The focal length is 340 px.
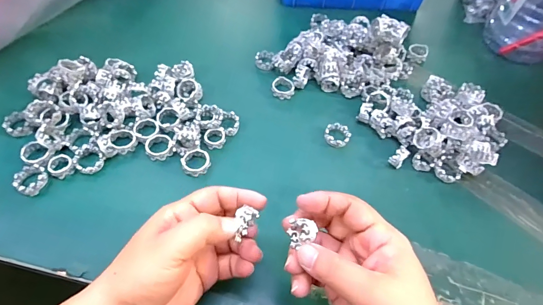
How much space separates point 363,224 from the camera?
237mm

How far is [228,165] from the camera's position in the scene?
36.5cm

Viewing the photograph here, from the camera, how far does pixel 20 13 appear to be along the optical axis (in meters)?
0.414

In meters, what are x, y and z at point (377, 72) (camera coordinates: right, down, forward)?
(0.133, -0.100, 0.427)

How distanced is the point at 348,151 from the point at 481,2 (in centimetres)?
36.5

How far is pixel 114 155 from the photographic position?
1.155 feet

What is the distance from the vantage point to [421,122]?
0.388 meters

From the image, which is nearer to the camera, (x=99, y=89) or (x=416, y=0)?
(x=99, y=89)

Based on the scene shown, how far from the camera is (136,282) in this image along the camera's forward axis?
207 millimetres

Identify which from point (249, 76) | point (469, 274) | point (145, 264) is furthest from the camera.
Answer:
point (249, 76)

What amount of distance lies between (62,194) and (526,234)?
1.494 ft

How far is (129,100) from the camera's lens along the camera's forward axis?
0.371 meters

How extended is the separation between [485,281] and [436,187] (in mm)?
97

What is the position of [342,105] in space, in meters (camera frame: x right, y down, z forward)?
(0.087, -0.059, 0.420)

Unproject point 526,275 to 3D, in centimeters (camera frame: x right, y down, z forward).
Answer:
(23.3, 11.3, 31.6)

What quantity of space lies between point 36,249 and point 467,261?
0.391 meters

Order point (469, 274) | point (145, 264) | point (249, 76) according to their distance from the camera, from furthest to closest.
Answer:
1. point (249, 76)
2. point (469, 274)
3. point (145, 264)

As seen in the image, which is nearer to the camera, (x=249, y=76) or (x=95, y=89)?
(x=95, y=89)

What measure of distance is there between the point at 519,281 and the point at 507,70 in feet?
1.060

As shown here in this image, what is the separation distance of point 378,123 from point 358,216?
17.8 cm

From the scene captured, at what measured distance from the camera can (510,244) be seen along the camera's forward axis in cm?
32.9

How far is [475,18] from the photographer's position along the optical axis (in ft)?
1.758

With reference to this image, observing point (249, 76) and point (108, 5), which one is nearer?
point (249, 76)
